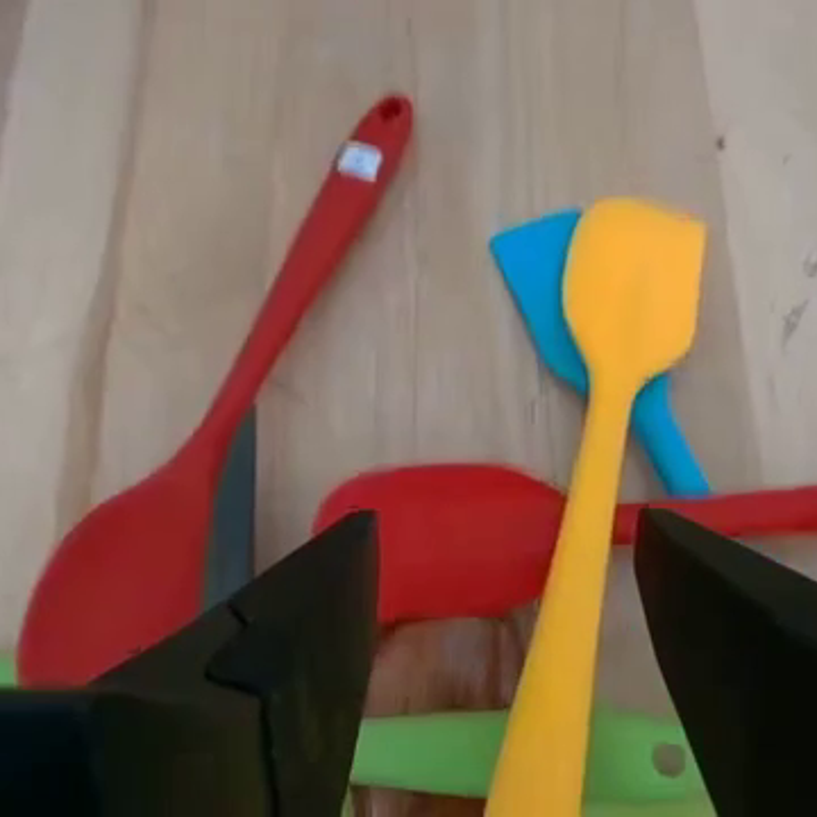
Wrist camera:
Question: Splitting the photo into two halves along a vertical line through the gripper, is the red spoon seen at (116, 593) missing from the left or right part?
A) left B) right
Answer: B

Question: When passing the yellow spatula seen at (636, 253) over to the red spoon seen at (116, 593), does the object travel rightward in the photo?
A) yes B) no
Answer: B

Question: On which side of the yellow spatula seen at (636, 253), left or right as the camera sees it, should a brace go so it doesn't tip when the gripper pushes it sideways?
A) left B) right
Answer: B

